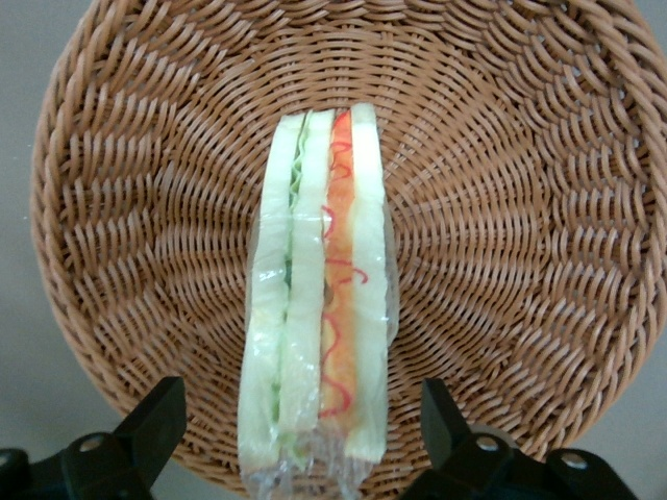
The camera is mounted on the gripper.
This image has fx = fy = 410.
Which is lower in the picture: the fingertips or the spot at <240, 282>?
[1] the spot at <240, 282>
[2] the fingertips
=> [2] the fingertips
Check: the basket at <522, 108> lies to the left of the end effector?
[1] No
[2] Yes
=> [1] No
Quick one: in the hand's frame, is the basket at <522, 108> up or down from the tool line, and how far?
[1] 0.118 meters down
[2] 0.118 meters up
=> [2] 0.118 meters up
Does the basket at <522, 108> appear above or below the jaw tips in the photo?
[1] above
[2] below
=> [1] above
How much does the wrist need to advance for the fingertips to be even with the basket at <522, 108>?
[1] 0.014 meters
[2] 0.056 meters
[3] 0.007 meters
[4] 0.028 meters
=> [2] 0.056 meters
